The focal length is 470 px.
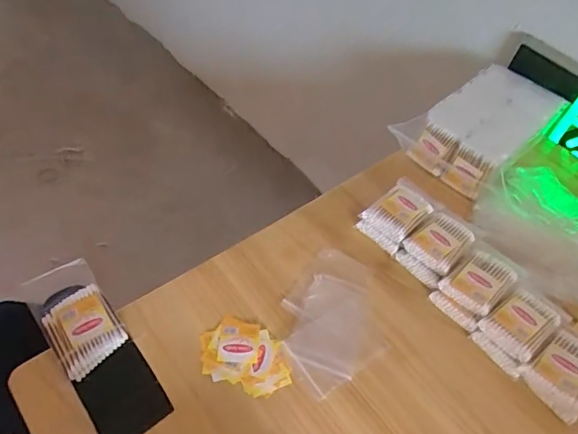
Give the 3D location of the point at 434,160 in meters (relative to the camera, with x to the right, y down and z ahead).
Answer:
(0.199, -0.077, 0.641)

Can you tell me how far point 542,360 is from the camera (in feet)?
1.503

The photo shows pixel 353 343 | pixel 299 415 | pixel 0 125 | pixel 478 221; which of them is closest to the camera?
pixel 299 415

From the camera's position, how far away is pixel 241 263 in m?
0.537

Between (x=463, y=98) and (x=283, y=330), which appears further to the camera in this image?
(x=463, y=98)

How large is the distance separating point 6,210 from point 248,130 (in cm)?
68.4

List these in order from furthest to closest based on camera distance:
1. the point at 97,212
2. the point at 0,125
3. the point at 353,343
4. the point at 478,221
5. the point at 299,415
the point at 0,125, the point at 97,212, the point at 478,221, the point at 353,343, the point at 299,415

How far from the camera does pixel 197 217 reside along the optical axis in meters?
1.288

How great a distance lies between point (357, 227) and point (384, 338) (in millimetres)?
146

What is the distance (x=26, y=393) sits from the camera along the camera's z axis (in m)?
0.423

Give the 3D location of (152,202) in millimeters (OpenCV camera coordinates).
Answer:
(-363, -39, 1248)

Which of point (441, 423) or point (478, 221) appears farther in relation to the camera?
point (478, 221)

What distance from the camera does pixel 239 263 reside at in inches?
21.13

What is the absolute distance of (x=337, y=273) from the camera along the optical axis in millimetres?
535

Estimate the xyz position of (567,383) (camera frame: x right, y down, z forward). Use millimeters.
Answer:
(264, 158, 445)

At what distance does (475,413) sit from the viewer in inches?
17.83

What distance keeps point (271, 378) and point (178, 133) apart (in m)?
1.032

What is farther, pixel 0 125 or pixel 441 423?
pixel 0 125

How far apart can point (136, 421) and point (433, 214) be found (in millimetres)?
392

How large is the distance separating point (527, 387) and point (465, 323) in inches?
3.24

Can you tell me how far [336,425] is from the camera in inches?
16.95

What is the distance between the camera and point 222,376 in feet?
1.468

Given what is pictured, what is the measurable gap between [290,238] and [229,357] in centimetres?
16.5
